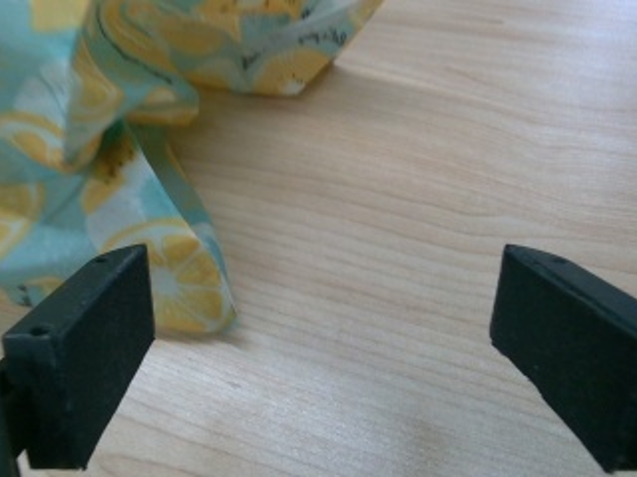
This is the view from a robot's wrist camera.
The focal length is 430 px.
- pixel <510, 378> range from camera: 142 millimetres
- pixel <452, 209> range from camera: 181 millimetres
- pixel <146, 237> range from camera: 132 millimetres
- pixel <12, 62> range from camera: 107 millimetres
